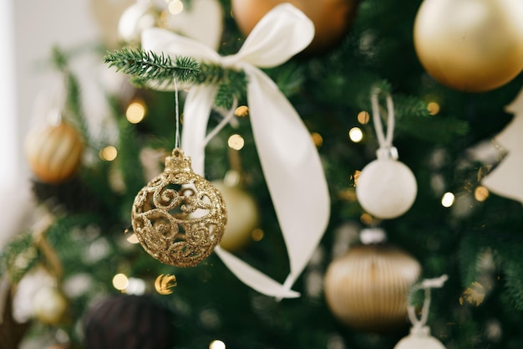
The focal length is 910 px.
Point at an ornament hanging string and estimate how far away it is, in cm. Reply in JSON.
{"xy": [379, 128], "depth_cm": 67.0}
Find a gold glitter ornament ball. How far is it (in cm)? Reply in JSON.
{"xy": [179, 214], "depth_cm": 60.4}
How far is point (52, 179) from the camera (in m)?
0.86
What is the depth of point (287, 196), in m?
0.66
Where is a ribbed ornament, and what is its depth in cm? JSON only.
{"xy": [371, 286], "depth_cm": 69.9}
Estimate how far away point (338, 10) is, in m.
0.68
